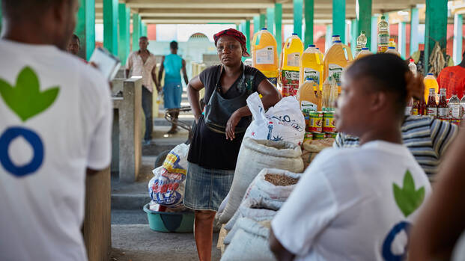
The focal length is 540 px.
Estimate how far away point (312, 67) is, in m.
4.305
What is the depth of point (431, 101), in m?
3.703
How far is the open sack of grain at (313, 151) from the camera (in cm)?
355.1
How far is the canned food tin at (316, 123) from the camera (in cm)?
370.1
